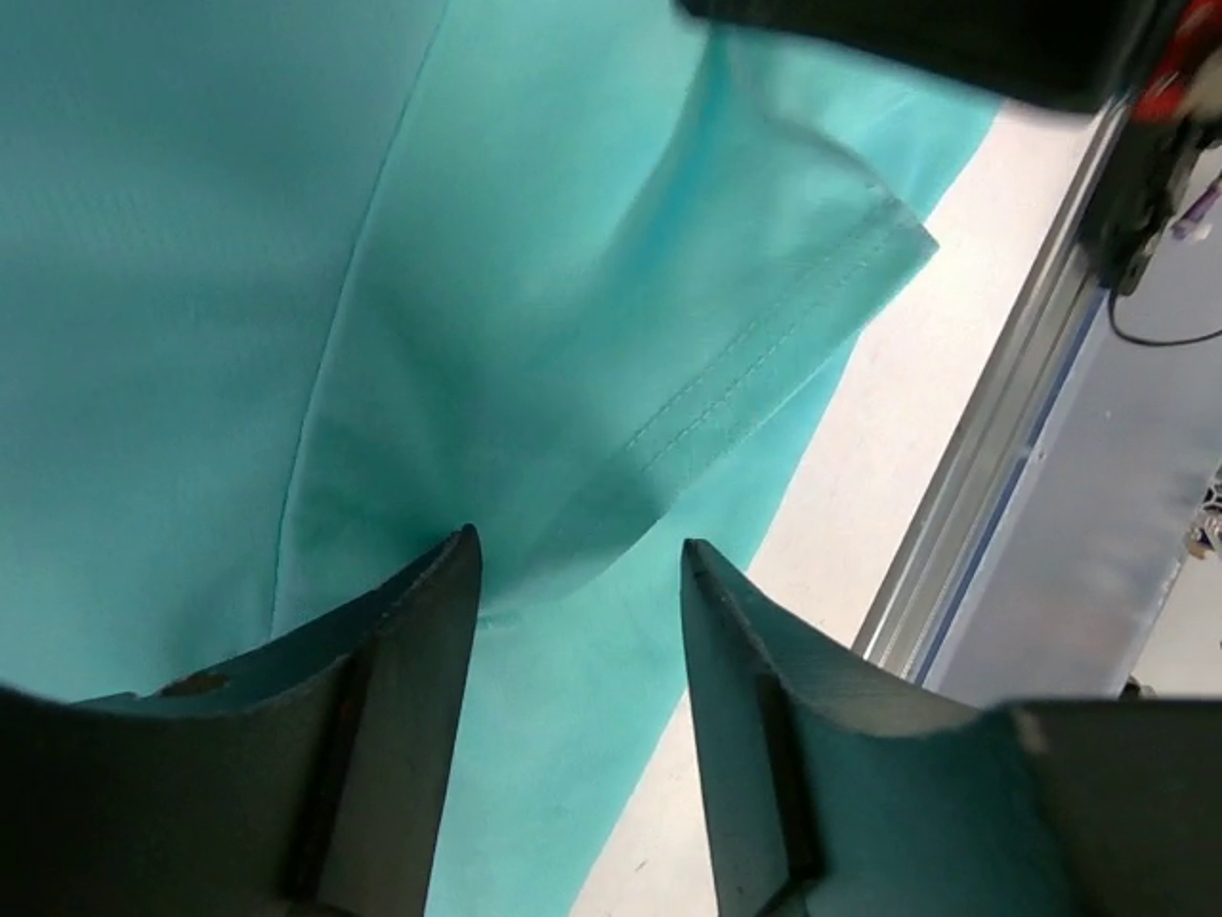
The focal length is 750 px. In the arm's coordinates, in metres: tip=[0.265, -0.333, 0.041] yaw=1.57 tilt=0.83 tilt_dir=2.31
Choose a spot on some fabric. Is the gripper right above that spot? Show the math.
Fabric: pixel (371, 276)
Going straight down, the gripper lands at: (528, 520)
Error right in the image ≈ -0.028 m
Error up in the image ≈ 0.054 m
Image right, in the arm's axes = (cos(yaw), sin(yaw)) = (cos(1.57), sin(1.57)) = (0.001, 1.000)
Image up, in the arm's axes = (-sin(yaw), cos(yaw)) = (-1.000, 0.001)
Move = error right × image right + error up × image up = -0.028 × (0.001, 1.000) + 0.054 × (-1.000, 0.001) = (-0.054, -0.028) m
Target = tip + move = (0.265, -0.333) + (-0.054, -0.028) = (0.211, -0.361) m
Length of the move = √((-0.054)² + (-0.028)²) = 0.061 m
Lined up (within 0.02 m)? 0.061 ≥ 0.02, so no
